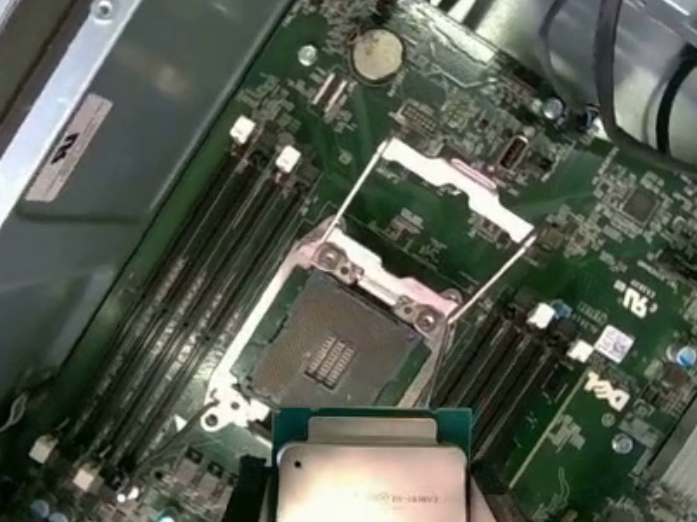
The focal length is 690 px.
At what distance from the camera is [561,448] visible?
0.943ft

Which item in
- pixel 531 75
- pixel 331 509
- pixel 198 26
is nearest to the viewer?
pixel 331 509

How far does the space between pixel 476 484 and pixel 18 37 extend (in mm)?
125

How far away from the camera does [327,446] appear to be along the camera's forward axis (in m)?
0.149

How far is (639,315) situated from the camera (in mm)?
285

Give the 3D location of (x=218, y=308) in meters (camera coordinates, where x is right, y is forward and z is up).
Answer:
(-0.053, 0.279, -0.019)

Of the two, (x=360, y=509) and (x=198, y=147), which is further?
(x=198, y=147)

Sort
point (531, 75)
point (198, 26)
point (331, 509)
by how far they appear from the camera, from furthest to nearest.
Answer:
point (531, 75) > point (198, 26) > point (331, 509)

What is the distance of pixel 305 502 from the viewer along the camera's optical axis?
149mm

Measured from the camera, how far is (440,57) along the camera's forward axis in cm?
27.7

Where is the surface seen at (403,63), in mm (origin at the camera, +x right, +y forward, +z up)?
(22, 275, 79)

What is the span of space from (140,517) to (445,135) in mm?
203

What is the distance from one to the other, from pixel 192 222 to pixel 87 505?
0.128 m

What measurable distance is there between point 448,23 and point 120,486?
0.228 metres

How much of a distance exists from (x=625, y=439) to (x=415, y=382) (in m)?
0.090

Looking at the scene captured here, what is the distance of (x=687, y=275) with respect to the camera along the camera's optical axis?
0.276 m

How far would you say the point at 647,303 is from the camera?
0.934ft

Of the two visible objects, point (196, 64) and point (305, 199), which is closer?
point (196, 64)

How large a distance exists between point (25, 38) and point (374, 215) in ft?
0.565

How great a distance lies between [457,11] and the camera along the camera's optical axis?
29.1cm

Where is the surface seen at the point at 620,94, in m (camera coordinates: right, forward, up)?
(0.116, 0.293, 0.071)

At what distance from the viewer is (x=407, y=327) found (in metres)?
0.278

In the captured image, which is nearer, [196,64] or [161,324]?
[196,64]
